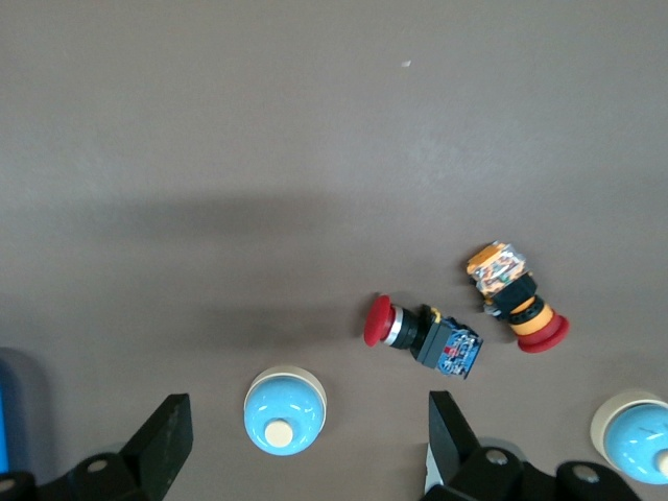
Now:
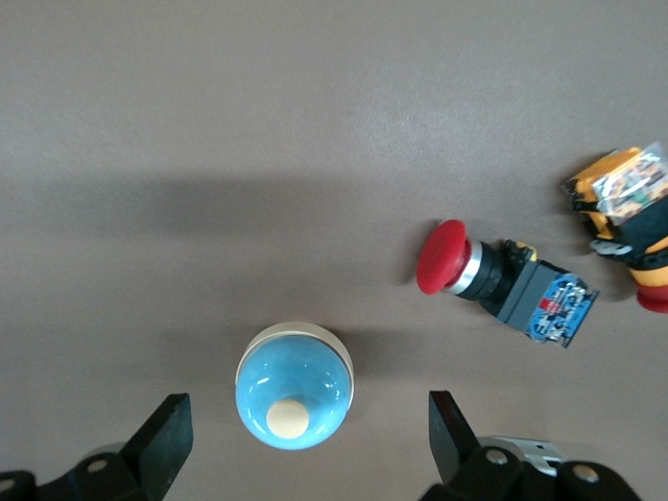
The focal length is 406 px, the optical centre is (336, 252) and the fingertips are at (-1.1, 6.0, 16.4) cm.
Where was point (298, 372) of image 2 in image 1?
[286, 402]
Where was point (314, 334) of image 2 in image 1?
[296, 374]
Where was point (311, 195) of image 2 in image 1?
[291, 279]
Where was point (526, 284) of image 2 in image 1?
[433, 337]
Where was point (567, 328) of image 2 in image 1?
[464, 365]
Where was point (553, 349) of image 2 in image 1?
[456, 379]
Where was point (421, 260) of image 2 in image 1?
[366, 322]
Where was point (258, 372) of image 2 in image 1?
[259, 401]
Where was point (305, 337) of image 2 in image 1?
[290, 377]
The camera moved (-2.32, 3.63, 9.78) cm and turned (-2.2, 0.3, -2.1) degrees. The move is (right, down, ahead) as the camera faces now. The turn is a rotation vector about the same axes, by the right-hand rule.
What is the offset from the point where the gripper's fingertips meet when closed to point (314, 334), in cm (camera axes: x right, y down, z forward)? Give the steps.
In image 1: (296, 374)
Lens distortion: small
With the camera's turn undone = (296, 374) rotated by (2.2, -0.3, 2.1) degrees = (290, 356)
Disparity in x = 290 - 314 = -24 px
Pixels from centre = 290 - 336 = -46 px
Depth = (focal length * move right - pixels from centre * move ahead) / disparity = (406 * (-2.32) - (-46) * 9.78) / (-24) = (-941.92 - (-449.88)) / (-24) = -492.04 / (-24) = 20.5 cm
Right of the camera = (x - centre x) * depth / focal length = (314 - 336) * 20.5 / 406 = -1.1 cm
Down from the camera = (y - centre y) * depth / focal length = (334 - 252) * 20.5 / 406 = 4.1 cm
Offset = (right, down, depth) - fingertips = (-1.1, 4.1, 20.5) - (-1.1, 6.0, 16.4) = (0.0, -1.9, 4.1) cm
Between the fingers? no
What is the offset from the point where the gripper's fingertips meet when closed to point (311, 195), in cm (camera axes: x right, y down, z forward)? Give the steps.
In image 1: (291, 279)
Lens distortion: small
With the camera's turn undone = (291, 279) rotated by (2.2, -0.3, 2.1) degrees = (288, 262)
Disparity in y = 262 - 195 = 67 px
Pixels from centre = 262 - 252 = 10 px
Depth = (focal length * move down - pixels from centre * move ahead) / disparity = (406 * 3.63 - 10 * 9.78) / 67 = (1473.78 - 97.8) / 67 = 1375.98 / 67 = 20.5 cm
Right of the camera = (x - centre x) * depth / focal length = (311 - 336) * 20.5 / 406 = -1.3 cm
Down from the camera = (y - centre y) * depth / focal length = (195 - 252) * 20.5 / 406 = -2.9 cm
Offset = (right, down, depth) - fingertips = (-1.3, -2.9, 20.5) - (-1.1, 6.0, 16.4) = (-0.2, -8.9, 4.1) cm
Between the fingers? no
